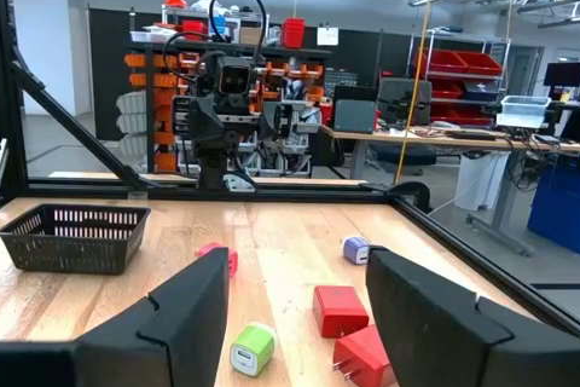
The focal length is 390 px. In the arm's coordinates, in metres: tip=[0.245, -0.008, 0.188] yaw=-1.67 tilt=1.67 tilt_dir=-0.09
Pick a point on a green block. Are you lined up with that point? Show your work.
Green block: at (250, 348)
Spot straight below the gripper: below the image
Offset right in the image ≈ -0.011 m
Offset up in the image ≈ 0.180 m
Image right, in the arm's axes = (cos(yaw), sin(yaw)) = (cos(-1.67), sin(-1.67)) = (-0.099, -0.995)
Image up, in the arm's axes = (-sin(yaw), cos(yaw)) = (0.995, -0.099)
Move = offset right · image right + offset up · image up = -0.011 · (-0.099, -0.995) + 0.180 · (0.995, -0.099) = (0.180, -0.007) m
New position = tip + move = (0.245, -0.008) + (0.180, -0.007) = (0.425, -0.015) m
Length of the move = √(0.180² + (-0.007)²) = 0.180 m
Lined up (within 0.02 m)? 0.180 ≥ 0.02, so no
